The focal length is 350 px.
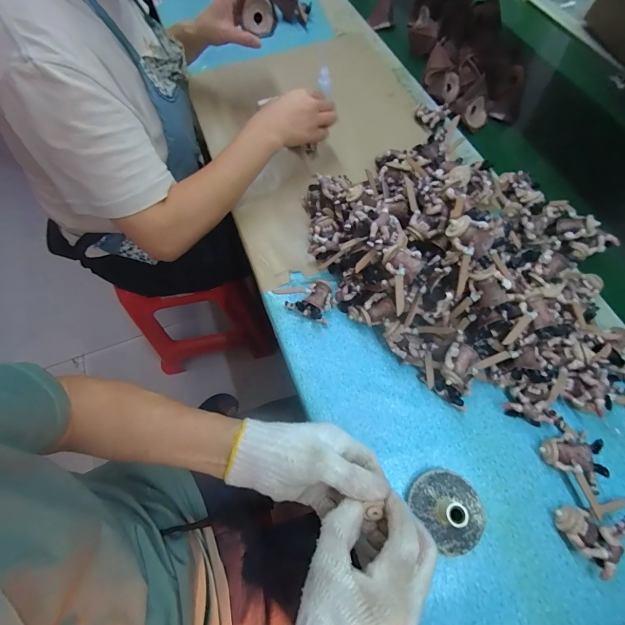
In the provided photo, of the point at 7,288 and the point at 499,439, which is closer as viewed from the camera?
the point at 499,439

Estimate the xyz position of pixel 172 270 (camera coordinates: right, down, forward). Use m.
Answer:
(-0.266, -0.081, 0.657)

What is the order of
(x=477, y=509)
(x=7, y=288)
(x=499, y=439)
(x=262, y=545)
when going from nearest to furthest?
(x=477, y=509) → (x=499, y=439) → (x=262, y=545) → (x=7, y=288)

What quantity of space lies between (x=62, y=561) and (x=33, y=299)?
162.5 centimetres

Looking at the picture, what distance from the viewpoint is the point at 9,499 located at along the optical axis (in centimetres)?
23.9

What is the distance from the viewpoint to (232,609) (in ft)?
1.426

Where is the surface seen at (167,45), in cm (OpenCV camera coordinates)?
(-24.2, -44.4, 55.9)

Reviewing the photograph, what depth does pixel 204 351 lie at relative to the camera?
42.74 inches

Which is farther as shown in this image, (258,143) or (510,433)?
(258,143)

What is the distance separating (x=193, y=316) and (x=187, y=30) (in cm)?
86.8

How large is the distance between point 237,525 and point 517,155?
108.5 cm

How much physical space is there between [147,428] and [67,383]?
0.107 meters

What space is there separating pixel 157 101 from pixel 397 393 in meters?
0.534

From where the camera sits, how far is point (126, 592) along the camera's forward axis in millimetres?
303

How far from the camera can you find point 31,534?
23.8 cm

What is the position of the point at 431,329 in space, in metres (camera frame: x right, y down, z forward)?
(0.143, 0.020, 0.425)

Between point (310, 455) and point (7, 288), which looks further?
point (7, 288)

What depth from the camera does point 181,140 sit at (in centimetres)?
56.3

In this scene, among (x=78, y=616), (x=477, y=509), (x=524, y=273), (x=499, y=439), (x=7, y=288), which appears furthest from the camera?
(x=7, y=288)

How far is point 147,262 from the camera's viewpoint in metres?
0.633

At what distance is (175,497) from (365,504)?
0.283 metres

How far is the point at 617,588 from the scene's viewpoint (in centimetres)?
36.9

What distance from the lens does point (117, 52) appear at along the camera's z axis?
0.419 m
